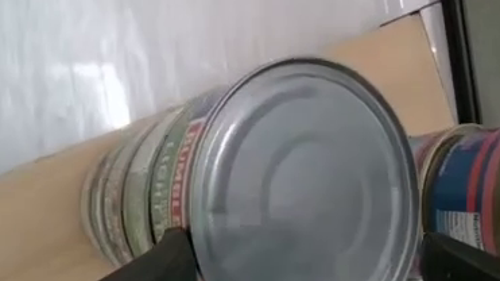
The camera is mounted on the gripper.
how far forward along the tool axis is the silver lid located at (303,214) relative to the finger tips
1.5cm
